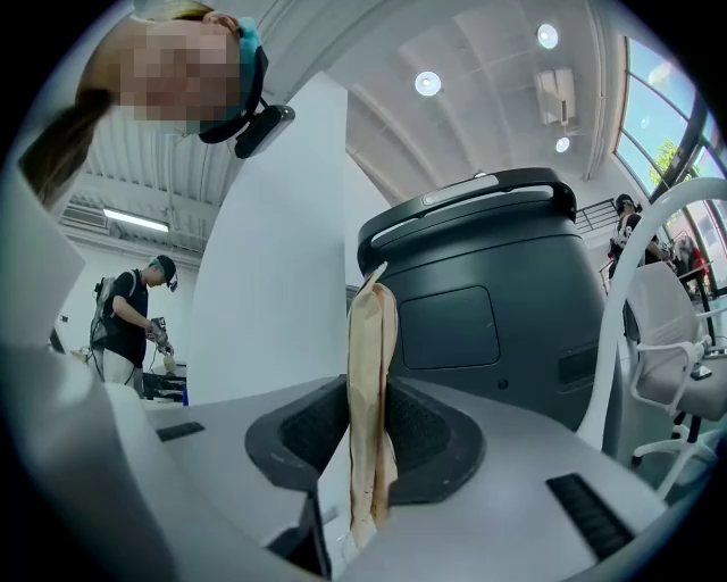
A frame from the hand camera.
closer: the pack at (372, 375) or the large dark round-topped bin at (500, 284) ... the pack
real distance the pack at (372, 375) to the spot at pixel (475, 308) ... 0.231 m
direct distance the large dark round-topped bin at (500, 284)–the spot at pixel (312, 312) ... 0.305 m
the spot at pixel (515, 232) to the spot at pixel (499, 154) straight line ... 5.915 m
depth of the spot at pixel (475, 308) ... 0.242 m
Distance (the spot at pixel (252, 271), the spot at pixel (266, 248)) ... 0.044 m
